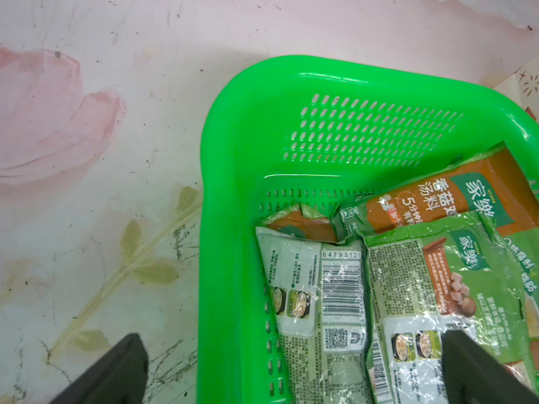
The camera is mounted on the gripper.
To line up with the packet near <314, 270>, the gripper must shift right.
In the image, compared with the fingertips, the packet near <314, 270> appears higher.
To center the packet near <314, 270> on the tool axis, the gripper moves 1.4 centimetres right and 6.5 centimetres down.
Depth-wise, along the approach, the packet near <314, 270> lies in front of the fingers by 10.2 centimetres.
